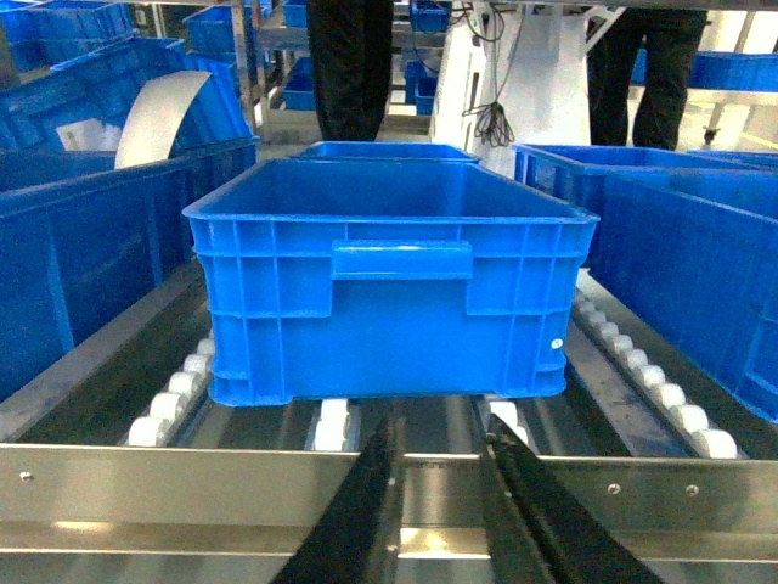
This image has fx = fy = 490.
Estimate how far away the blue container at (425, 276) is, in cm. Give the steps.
True size: about 29.3 cm
Edges: (208, 284), (576, 272)
Apparent size = sqrt((576 - 208)^2 + (284 - 272)^2) = 368 px
Distance = focal length * true size / apparent size = 490 * 29.3 / 368 = 39.0 cm
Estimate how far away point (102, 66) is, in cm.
74.2
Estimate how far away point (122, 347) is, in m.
0.475
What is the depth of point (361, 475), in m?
0.081
